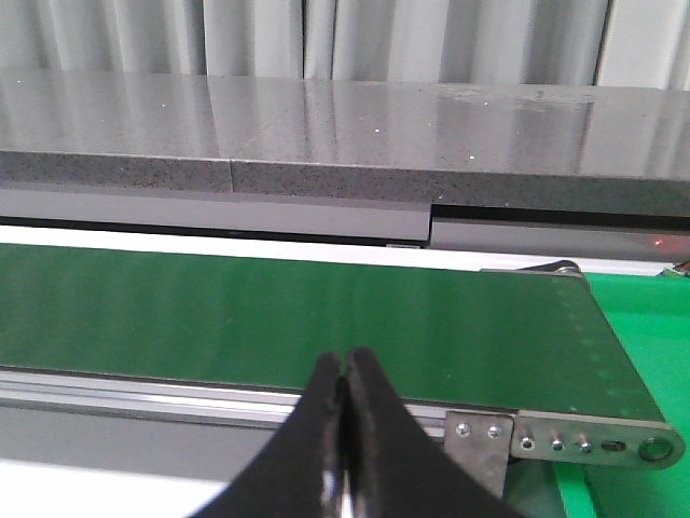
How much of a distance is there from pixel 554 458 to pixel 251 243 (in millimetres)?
412

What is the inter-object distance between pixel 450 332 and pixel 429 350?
24 millimetres

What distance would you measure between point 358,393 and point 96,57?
131.5 cm

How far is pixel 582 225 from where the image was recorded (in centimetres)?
57.7

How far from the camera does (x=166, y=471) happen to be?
32.7 centimetres

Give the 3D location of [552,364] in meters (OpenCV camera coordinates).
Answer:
(0.121, 0.067, 0.307)

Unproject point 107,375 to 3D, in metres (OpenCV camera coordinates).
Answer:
(-0.129, 0.071, 0.296)

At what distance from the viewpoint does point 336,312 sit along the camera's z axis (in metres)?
0.353

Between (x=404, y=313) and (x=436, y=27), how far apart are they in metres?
0.855

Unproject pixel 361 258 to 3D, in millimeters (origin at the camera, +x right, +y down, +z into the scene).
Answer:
(22, 13, 577)

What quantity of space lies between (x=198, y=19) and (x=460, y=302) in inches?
38.89

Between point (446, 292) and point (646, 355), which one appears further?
point (646, 355)

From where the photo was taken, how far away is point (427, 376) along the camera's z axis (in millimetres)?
296

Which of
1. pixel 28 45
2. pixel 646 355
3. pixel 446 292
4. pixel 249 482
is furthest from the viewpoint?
pixel 28 45

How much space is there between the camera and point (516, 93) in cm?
97.1

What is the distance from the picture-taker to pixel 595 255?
585 millimetres

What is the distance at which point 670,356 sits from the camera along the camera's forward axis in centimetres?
42.5

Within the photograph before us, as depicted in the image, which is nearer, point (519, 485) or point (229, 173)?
point (519, 485)

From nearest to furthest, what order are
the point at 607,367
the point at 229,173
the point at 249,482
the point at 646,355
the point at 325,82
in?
the point at 249,482, the point at 607,367, the point at 646,355, the point at 229,173, the point at 325,82

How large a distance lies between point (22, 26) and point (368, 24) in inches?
30.61

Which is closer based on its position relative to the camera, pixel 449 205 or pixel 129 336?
pixel 129 336

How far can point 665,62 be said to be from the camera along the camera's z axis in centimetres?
103.4

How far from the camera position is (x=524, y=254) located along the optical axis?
594 millimetres
